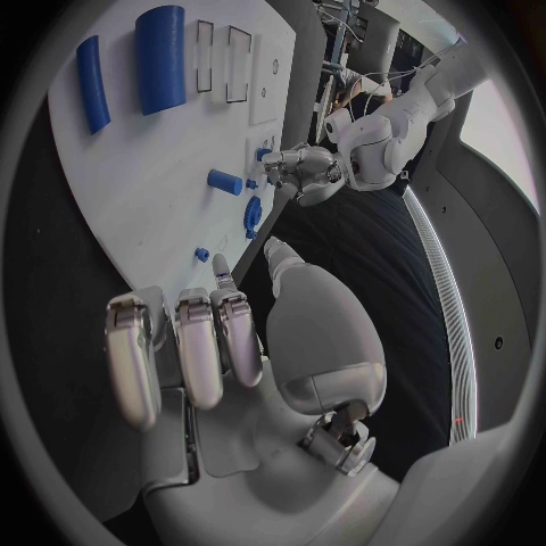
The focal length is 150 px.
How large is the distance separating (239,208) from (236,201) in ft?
0.07

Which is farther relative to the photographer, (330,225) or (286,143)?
(330,225)

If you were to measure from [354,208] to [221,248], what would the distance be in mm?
1576

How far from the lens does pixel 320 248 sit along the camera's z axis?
1002 mm

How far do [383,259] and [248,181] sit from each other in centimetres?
129.1

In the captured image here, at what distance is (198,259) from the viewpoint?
0.598 feet

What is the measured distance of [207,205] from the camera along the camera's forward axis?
6.47 inches

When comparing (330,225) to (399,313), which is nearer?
(399,313)

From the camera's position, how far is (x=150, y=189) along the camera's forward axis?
0.09 metres

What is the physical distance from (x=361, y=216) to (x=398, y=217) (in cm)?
87.1

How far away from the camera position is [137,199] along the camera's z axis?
8.4cm

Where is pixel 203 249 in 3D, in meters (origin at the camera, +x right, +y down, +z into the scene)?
(-0.077, -0.022, 0.169)

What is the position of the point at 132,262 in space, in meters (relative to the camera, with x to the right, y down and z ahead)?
(-0.109, -0.007, 0.093)

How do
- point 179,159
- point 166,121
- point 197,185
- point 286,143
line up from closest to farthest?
1. point 166,121
2. point 179,159
3. point 197,185
4. point 286,143

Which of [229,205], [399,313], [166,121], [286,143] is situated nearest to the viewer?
[166,121]

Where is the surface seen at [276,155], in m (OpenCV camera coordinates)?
(0.013, -0.149, 0.214)

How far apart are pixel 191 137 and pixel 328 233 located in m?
1.12

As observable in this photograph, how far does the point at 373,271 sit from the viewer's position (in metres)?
0.98

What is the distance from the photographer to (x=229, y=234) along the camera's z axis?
10.38 inches

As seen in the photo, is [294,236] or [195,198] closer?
[195,198]

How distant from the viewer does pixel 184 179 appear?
0.12 meters

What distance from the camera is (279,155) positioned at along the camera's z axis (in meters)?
0.21
